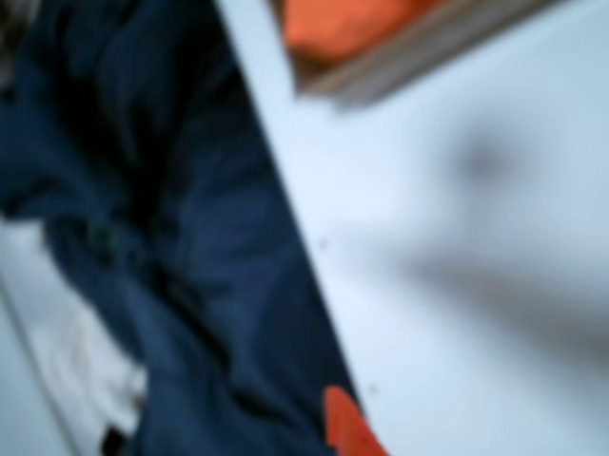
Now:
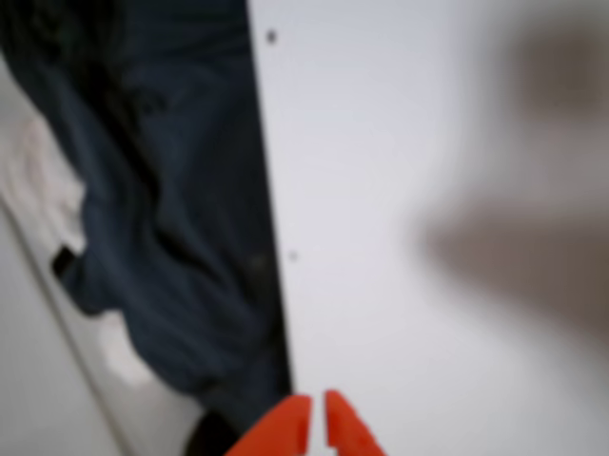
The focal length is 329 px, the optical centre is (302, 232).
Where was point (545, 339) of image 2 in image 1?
[578, 373]
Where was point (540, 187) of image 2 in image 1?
[531, 281]
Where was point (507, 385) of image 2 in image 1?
[571, 415]
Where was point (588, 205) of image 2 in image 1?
[562, 286]
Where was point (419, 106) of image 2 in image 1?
[438, 247]
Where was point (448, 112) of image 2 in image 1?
[458, 248]
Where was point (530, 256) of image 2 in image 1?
[545, 322]
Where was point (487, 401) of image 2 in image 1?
[563, 434]
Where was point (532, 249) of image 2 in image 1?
[544, 317]
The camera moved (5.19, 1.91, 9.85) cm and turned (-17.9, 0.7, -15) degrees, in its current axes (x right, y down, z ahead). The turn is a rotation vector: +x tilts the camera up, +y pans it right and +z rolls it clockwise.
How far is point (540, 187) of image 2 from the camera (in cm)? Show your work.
Same point in image 1: (531, 281)
Lens distortion: small
Corrected for the turn = (531, 281) rotated by (17.9, -0.7, 15) degrees = (513, 234)
Disparity in y = 234 - 187 = 47 px
Pixels from centre = 234 - 232 = 2 px
Depth = (focal length * move down - pixels from centre * move ahead) / disparity = (329 * 1.91 - 2 * 9.85) / 47 = (628.39 - 19.7) / 47 = 608.69 / 47 = 13.0 cm
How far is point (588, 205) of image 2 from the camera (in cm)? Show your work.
Same point in image 1: (562, 286)
Lens distortion: small
Corrected for the turn = (562, 286) rotated by (17.9, -0.7, 15) degrees = (539, 246)
Disparity in x = 539 - 588 = -49 px
Pixels from centre = 539 - 302 = 237 px
Depth = (focal length * move right - pixels from centre * move ahead) / disparity = (329 * 5.19 - 237 * 9.85) / (-49) = (1707.51 - 2334.45) / (-49) = -626.94 / (-49) = 12.8 cm
